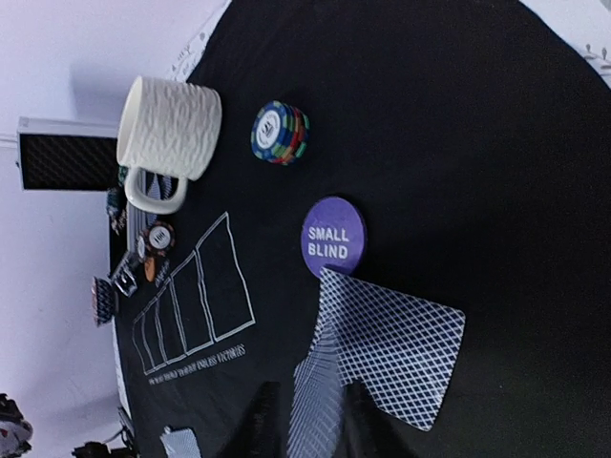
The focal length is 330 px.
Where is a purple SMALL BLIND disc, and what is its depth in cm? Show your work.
Pixel: (332, 236)
Edge pixels: (333, 197), (333, 267)
Size in pixels = 267 - 197 = 70 px
Physical size ~ 3.9 cm
Distance from the camera = focal length * physical size / size in pixels = 330 * 3.9 / 70 = 18.4 cm
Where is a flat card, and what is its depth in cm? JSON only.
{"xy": [406, 349], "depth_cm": 13.9}
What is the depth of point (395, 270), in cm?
15.0
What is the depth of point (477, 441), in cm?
10.7
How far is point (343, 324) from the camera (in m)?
0.168
